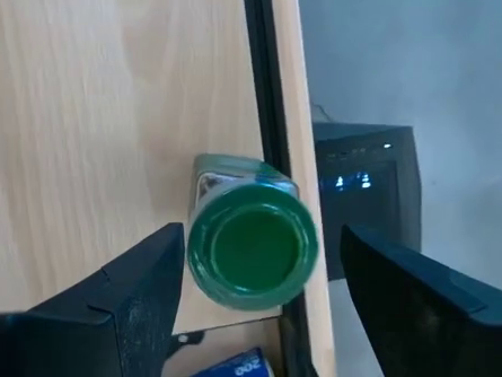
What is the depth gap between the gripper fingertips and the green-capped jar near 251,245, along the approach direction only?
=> 0.006 metres
